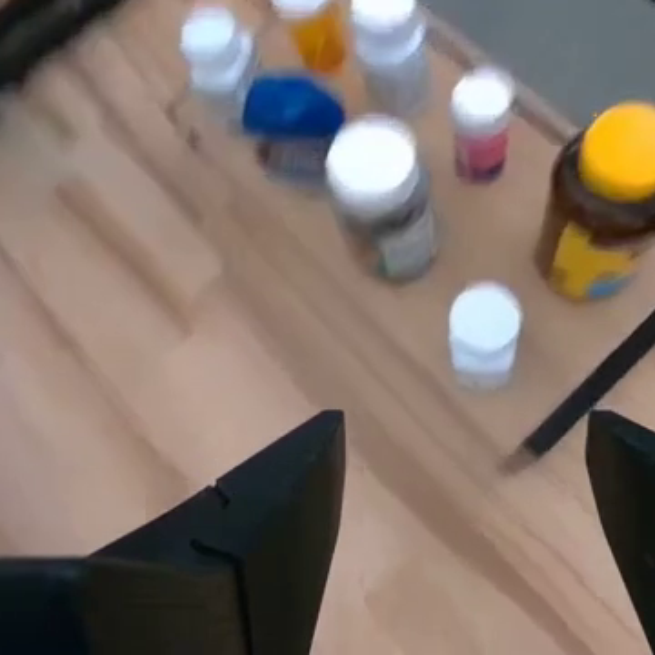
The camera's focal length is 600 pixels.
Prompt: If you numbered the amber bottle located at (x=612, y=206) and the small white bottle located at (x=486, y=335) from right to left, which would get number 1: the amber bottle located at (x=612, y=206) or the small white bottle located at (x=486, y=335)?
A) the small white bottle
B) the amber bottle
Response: B

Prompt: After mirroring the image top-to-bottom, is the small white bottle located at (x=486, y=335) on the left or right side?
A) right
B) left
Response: A

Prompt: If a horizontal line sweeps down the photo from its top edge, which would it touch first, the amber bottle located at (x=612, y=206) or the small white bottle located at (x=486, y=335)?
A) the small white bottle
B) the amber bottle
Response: B

